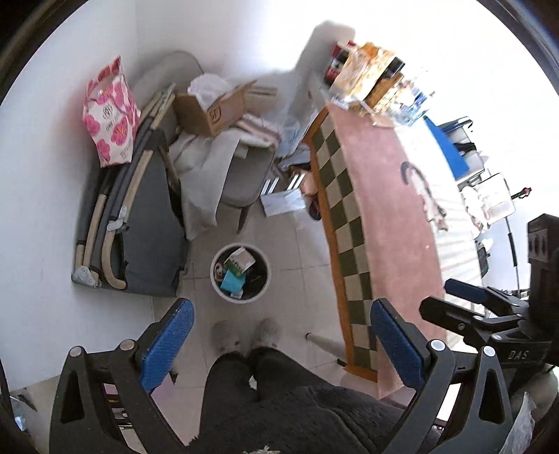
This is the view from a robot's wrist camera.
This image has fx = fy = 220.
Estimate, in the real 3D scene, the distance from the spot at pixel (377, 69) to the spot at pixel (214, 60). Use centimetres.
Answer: 60.4
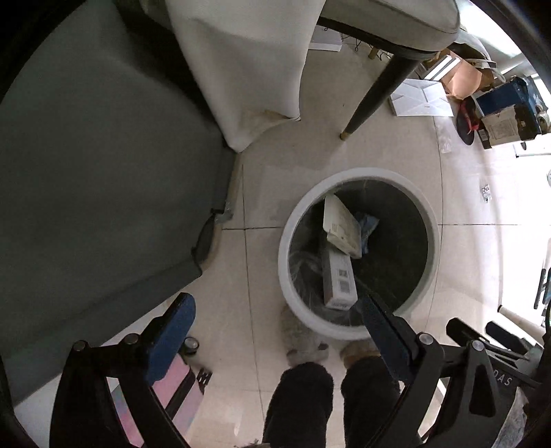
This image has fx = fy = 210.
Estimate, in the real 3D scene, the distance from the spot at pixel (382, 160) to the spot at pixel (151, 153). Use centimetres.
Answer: 52.3
